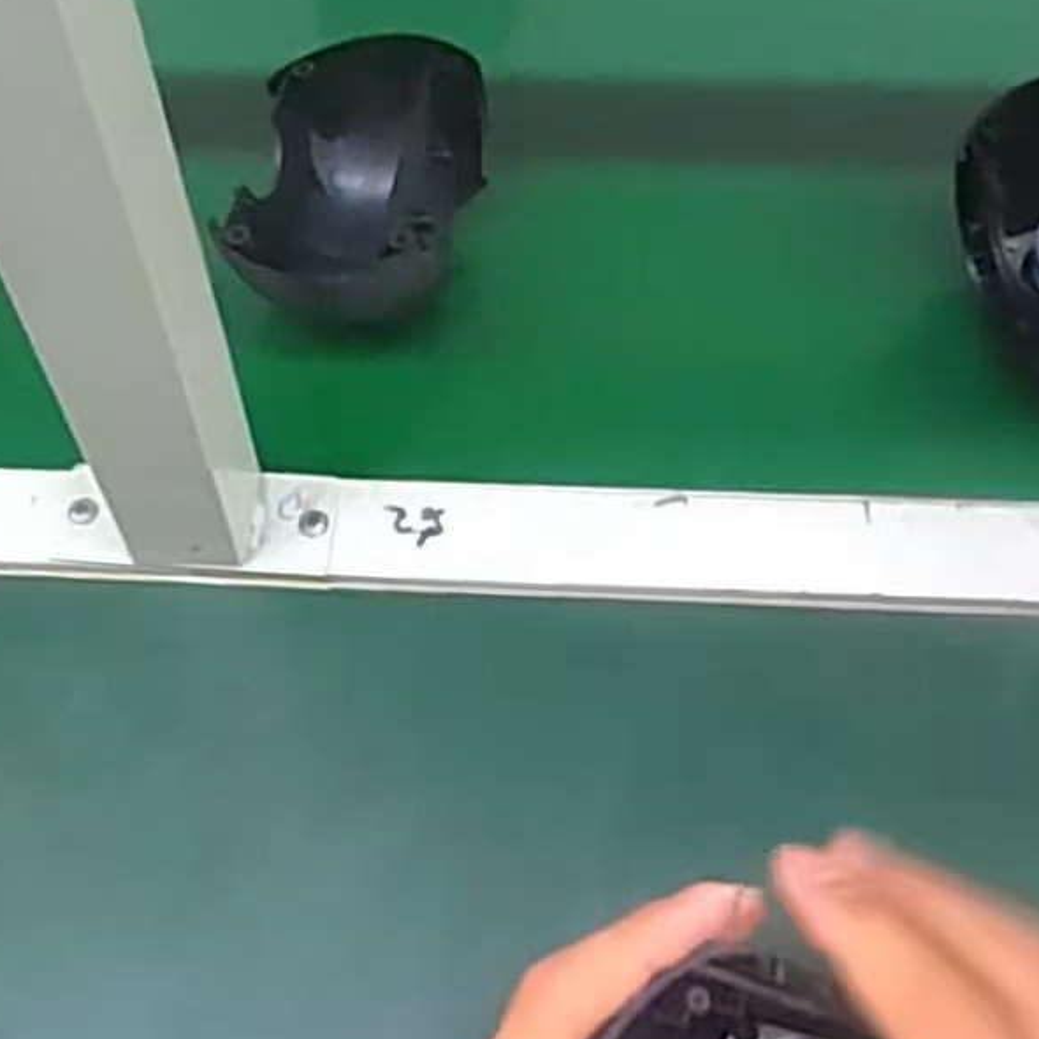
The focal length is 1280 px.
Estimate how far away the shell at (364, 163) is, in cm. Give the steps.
Edges: (353, 38), (351, 327)
Real span ~ 11.4 cm
Span in the image = sqrt((353 - 351)**2 + (327 - 38)**2) = 289 px
Depth = focal length * real span / span in the image = 1280 * 11.4 / 289 = 50.5 cm
